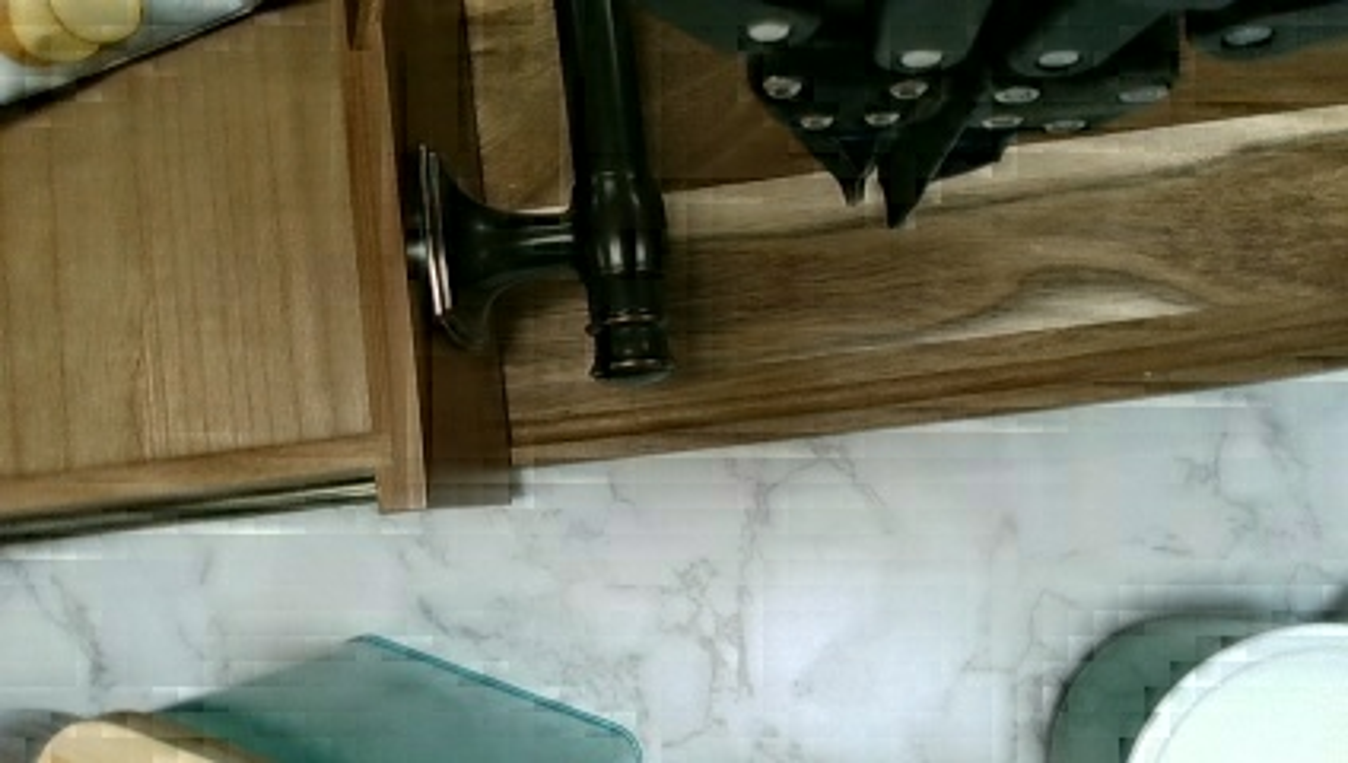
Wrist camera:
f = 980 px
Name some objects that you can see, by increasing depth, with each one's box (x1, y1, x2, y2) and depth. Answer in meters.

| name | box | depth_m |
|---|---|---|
| white plate | [1129, 623, 1348, 763] | 0.242 |
| wooden drawer | [0, 0, 1348, 531] | 0.324 |

